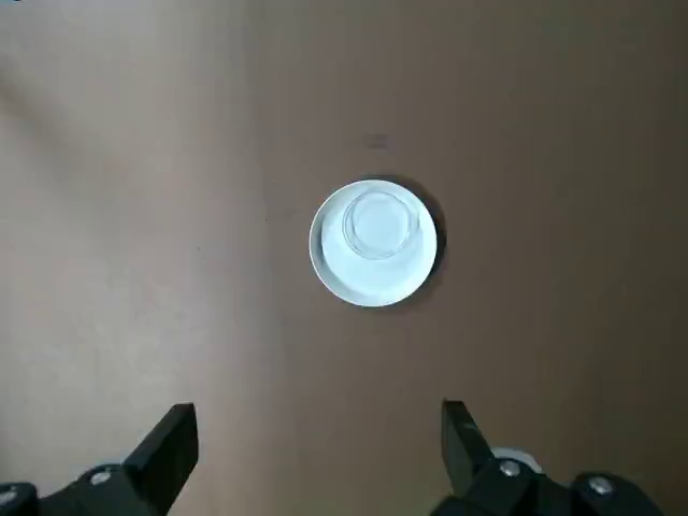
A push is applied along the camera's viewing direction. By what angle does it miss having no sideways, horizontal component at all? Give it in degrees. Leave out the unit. 8
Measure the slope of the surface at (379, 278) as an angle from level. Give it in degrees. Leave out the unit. 1
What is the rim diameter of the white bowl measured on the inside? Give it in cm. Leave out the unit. 17.4
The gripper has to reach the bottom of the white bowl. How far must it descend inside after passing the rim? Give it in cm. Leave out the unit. 1.4
